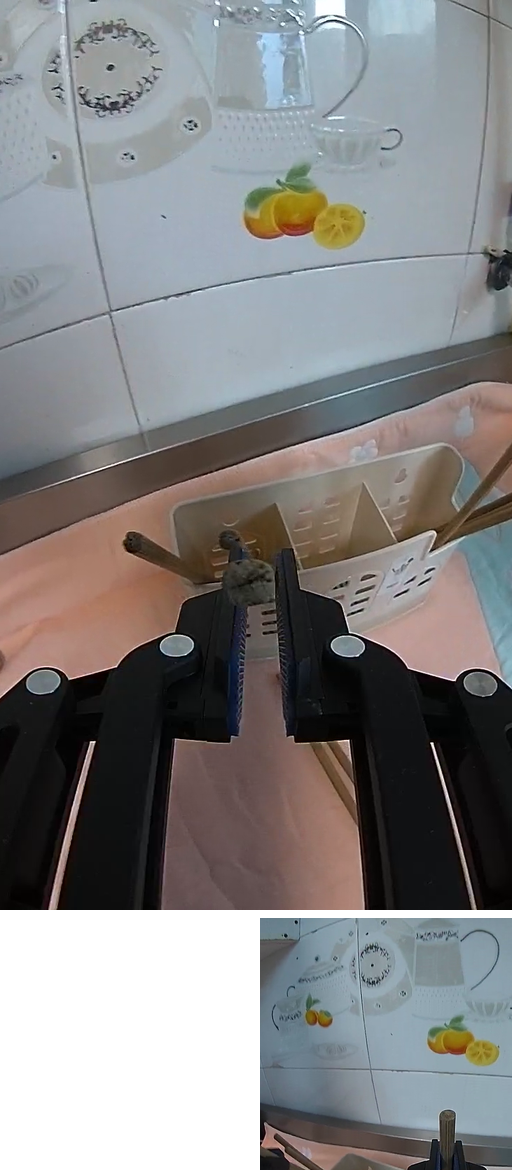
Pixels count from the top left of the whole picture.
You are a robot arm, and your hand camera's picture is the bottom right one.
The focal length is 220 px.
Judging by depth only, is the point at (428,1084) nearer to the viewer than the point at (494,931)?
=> no
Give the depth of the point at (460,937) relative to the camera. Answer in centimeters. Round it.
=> ~25 cm
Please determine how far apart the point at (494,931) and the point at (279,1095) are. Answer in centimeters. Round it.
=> ~55 cm
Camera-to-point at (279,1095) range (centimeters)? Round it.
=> ~51 cm
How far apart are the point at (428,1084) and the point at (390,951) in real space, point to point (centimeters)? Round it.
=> ~20 cm
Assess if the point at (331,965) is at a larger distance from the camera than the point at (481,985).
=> yes
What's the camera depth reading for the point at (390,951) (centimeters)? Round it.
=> ~29 cm
